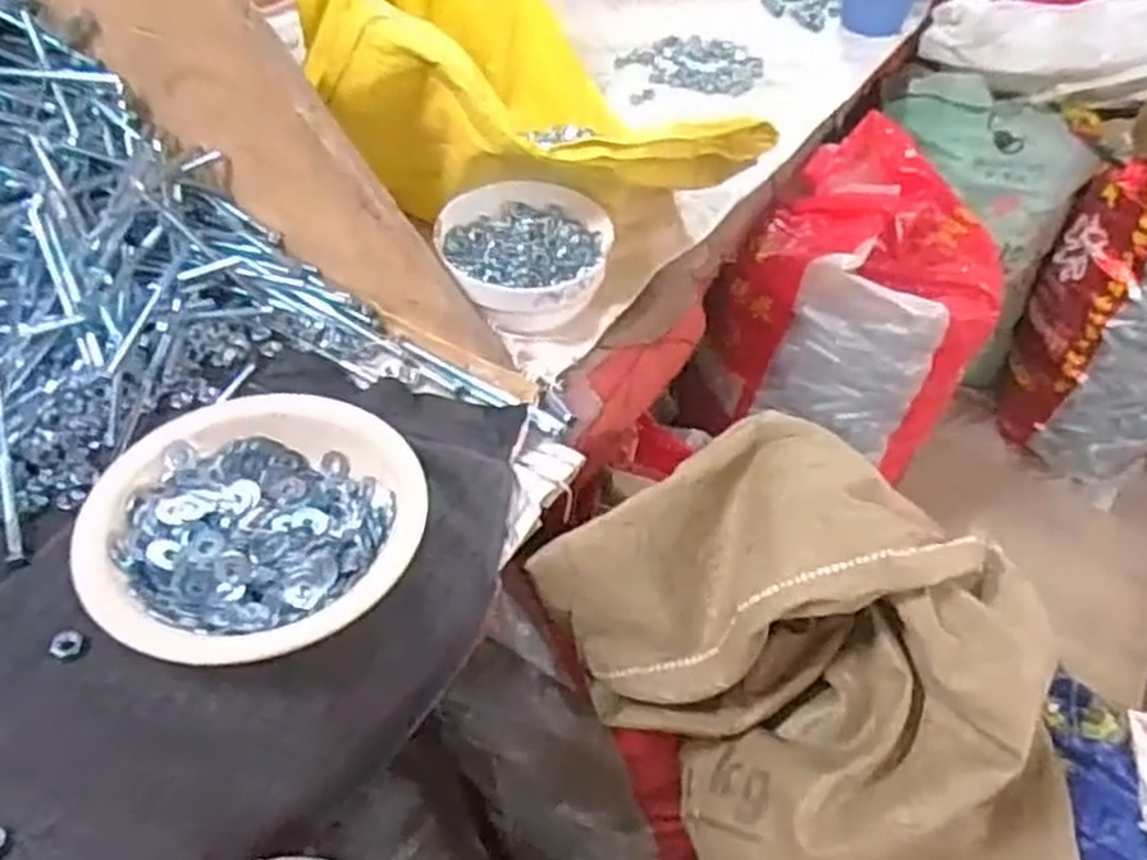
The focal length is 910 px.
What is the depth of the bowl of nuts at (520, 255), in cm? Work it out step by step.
Edges: (432, 239), (614, 239)
Real span ≈ 13.8 cm
Apparent span = 614 - 432 = 182 px
Depth = focal length * real span / apparent span = 910 * 13.8 / 182 = 69.0 cm
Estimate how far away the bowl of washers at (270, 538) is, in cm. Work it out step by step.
Edges: (73, 529), (424, 529)
Real span ≈ 19.3 cm
Apparent span = 424 - 73 = 351 px
Depth = focal length * real span / apparent span = 910 * 19.3 / 351 = 50.0 cm
